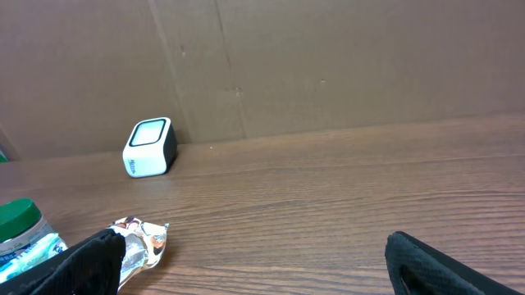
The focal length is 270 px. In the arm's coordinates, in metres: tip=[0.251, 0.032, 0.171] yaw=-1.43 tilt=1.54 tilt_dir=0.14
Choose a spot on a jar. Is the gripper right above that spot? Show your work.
Jar: at (25, 226)
Where the gripper would land: below the picture
Gap right in the picture ≈ -0.336 m
Gap up in the picture ≈ 0.193 m
Picture right, in the arm's axes = (cos(yaw), sin(yaw)) = (cos(-1.43), sin(-1.43)) = (0.140, -0.990)
Picture up, in the arm's axes = (-sin(yaw), cos(yaw)) = (0.990, 0.140)
Move = gap right × picture right + gap up × picture up = -0.336 × (0.140, -0.990) + 0.193 × (0.990, 0.140) = (0.144, 0.360) m
Goal = tip + move = (0.251, 0.032) + (0.144, 0.360) = (0.395, 0.392) m
Distance to move = √(0.144² + 0.360²) = 0.388 m
Lined up (within 0.02 m)? 0.388 ≥ 0.02, so no
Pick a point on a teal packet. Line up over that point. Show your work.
Teal packet: at (50, 245)
Where the gripper would land: below the picture
Gap right in the picture ≈ -0.294 m
Gap up in the picture ≈ 0.172 m
Picture right, in the arm's axes = (cos(yaw), sin(yaw)) = (cos(-1.43), sin(-1.43)) = (0.140, -0.990)
Picture up, in the arm's axes = (-sin(yaw), cos(yaw)) = (0.990, 0.140)
Move = gap right × picture right + gap up × picture up = -0.294 × (0.140, -0.990) + 0.172 × (0.990, 0.140) = (0.129, 0.315) m
Goal = tip + move = (0.251, 0.032) + (0.129, 0.315) = (0.380, 0.347) m
Distance to move = √(0.129² + 0.315²) = 0.340 m
Lined up to begin with (within 0.02 m)? 0.340 ≥ 0.02, so no
